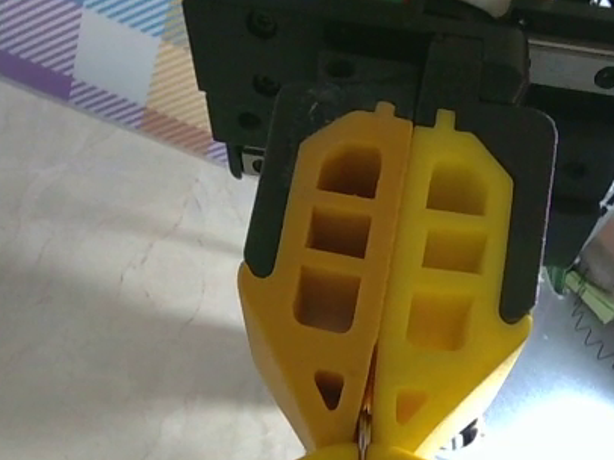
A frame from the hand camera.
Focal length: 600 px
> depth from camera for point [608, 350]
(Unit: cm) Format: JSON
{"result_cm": 68}
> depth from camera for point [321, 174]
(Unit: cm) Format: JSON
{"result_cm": 10}
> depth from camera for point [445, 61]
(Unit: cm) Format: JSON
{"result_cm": 11}
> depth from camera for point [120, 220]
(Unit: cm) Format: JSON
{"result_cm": 56}
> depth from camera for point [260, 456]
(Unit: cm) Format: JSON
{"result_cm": 43}
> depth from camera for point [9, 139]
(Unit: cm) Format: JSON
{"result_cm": 59}
